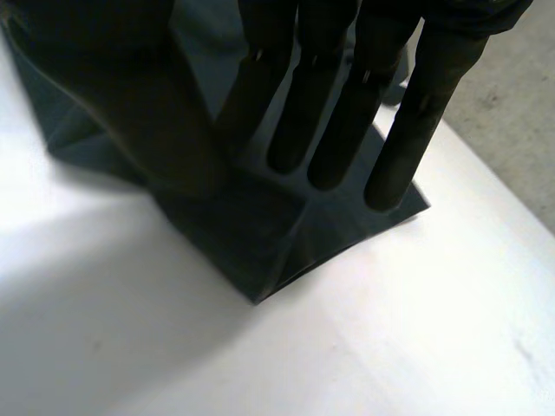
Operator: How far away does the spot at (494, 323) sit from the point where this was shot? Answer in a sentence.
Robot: The spot at (494, 323) appears at a camera distance of 27.6 cm.
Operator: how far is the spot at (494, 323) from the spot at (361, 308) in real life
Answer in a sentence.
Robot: The actual distance between the spot at (361, 308) and the spot at (494, 323) is close to 14.6 cm.
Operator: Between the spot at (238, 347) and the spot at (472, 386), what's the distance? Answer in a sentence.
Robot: The distance from the spot at (238, 347) to the spot at (472, 386) is 16.8 cm.
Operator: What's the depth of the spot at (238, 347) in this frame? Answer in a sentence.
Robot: The spot at (238, 347) appears at a camera distance of 15.6 cm.
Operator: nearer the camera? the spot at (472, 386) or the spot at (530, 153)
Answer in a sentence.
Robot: Between the spot at (472, 386) and the spot at (530, 153), the lens is nearest to the spot at (472, 386).
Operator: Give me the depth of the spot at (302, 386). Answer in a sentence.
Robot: The spot at (302, 386) sits 16.1 cm from the camera.
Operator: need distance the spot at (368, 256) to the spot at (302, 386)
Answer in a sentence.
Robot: Measured in 3D, the distance from the spot at (368, 256) to the spot at (302, 386) is 11.0 cm.
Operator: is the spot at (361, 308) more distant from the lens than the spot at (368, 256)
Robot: nope
